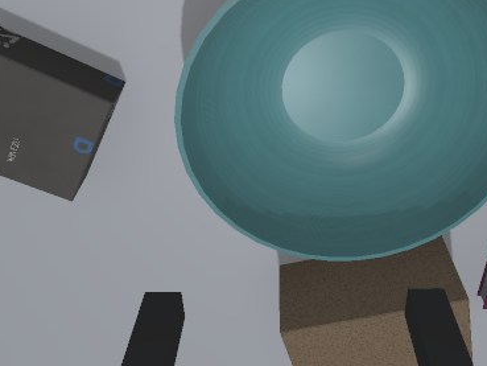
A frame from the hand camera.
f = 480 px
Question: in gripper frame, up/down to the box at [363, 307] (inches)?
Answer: down: 5.4

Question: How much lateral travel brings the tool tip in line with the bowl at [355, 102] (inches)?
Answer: right: 1.5

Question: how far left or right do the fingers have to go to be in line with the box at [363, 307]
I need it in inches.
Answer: right: 1.8

